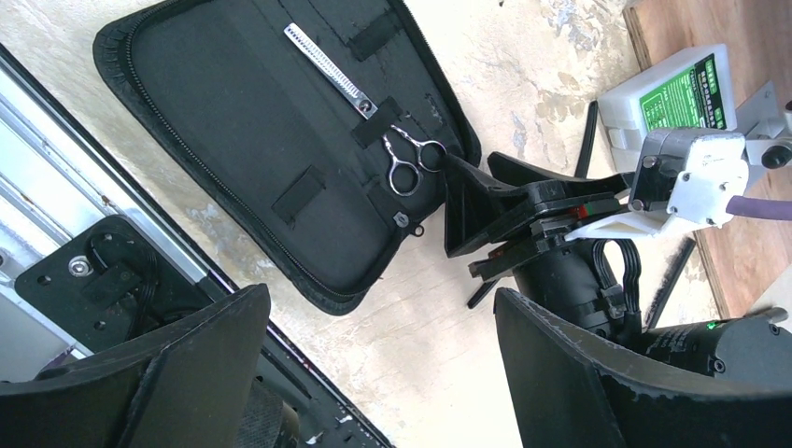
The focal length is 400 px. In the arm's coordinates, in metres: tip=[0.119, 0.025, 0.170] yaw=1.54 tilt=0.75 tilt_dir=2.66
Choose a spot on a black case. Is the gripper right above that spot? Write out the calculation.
Black case: at (205, 69)
Where the gripper would land: (314, 230)
Offset right in the image ≈ -0.059 m
Offset up in the image ≈ 0.098 m
Image right, in the arm's axes = (cos(yaw), sin(yaw)) = (cos(1.54), sin(1.54)) = (0.031, 1.000)
Image up, in the arm's axes = (-sin(yaw), cos(yaw)) = (-1.000, 0.031)
Move = offset right × image right + offset up × image up = -0.059 × (0.031, 1.000) + 0.098 × (-1.000, 0.031) = (-0.100, -0.056) m
Goal = tip + move = (0.119, 0.025) + (-0.100, -0.056) = (0.019, -0.031) m
Length of the move = √((-0.100)² + (-0.056)²) = 0.115 m
Lined up (within 0.02 m)? 0.115 ≥ 0.02, so no
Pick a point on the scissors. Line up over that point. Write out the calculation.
Scissors: at (353, 93)
Where the gripper would land: (314, 230)
Offset right in the image ≈ 0.035 m
Offset up in the image ≈ 0.091 m
Image right, in the arm's axes = (cos(yaw), sin(yaw)) = (cos(1.54), sin(1.54)) = (0.031, 1.000)
Image up, in the arm's axes = (-sin(yaw), cos(yaw)) = (-1.000, 0.031)
Move = offset right × image right + offset up × image up = 0.035 × (0.031, 1.000) + 0.091 × (-1.000, 0.031) = (-0.090, 0.038) m
Goal = tip + move = (0.119, 0.025) + (-0.090, 0.038) = (0.029, 0.063) m
Length of the move = √((-0.090)² + 0.038²) = 0.098 m
Already lined up (within 0.02 m)? 0.098 ≥ 0.02, so no
